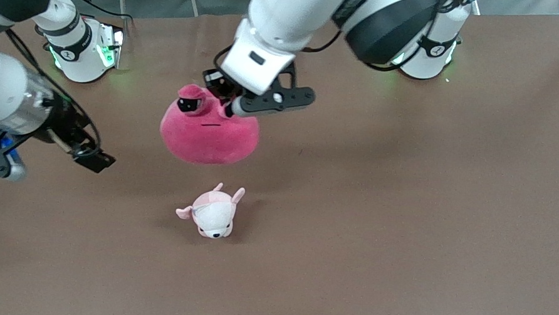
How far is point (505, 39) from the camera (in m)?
1.330
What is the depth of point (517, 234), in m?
1.100
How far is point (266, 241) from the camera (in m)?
1.103
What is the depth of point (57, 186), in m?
1.180
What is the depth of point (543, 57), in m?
1.305
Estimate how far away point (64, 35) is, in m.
1.128
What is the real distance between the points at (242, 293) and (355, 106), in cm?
65.4
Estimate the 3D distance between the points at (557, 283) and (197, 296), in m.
0.915
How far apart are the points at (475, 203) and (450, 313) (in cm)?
31.5
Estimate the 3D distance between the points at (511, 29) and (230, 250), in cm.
116.2
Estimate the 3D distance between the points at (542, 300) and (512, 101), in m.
0.591
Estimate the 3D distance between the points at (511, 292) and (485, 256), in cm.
10.4
